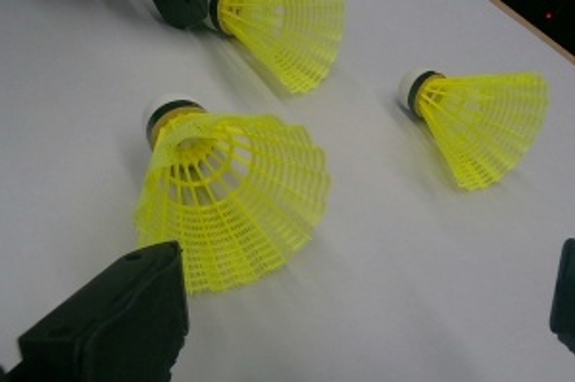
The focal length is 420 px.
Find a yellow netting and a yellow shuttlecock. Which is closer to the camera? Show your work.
Yellow netting: at (291, 56), depth ≈ 23.6 cm
Yellow shuttlecock: at (237, 177), depth ≈ 17.0 cm
Compare the depths: 17.0 < 23.6
Answer: yellow shuttlecock
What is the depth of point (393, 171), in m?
0.22
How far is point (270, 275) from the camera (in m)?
0.16
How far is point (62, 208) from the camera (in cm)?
14.8
